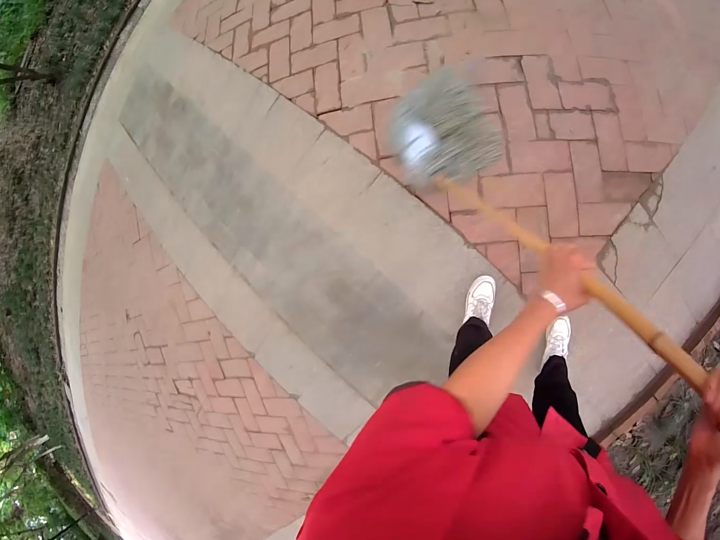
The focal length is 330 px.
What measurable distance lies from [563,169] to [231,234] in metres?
1.409

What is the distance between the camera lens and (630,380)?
989 millimetres

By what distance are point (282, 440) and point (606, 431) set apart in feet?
5.199

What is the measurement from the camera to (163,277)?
1.627 m

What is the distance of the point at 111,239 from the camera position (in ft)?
5.955

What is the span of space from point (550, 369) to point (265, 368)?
1244mm

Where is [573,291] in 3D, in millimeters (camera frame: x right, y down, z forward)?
(299, 28, 393)

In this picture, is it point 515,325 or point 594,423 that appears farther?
point 594,423

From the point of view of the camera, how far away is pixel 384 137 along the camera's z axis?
1.117 m

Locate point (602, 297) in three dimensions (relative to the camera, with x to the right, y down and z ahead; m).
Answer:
(0.304, 0.031, 0.333)

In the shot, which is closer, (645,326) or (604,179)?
(645,326)

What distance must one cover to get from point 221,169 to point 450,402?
4.887 feet

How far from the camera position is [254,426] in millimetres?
1590

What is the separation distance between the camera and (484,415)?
35.8cm

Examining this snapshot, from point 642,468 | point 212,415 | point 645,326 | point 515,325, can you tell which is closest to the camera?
point 645,326

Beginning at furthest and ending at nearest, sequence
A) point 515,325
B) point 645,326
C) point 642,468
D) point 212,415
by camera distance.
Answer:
point 212,415 → point 642,468 → point 515,325 → point 645,326

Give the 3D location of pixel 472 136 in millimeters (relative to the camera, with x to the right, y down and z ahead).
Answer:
(374, -457, 1006)

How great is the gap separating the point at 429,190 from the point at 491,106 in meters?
0.384

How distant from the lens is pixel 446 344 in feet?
3.938

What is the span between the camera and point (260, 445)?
1.607 meters

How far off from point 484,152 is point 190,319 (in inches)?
63.22

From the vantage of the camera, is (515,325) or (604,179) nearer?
(515,325)

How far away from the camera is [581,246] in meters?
0.969
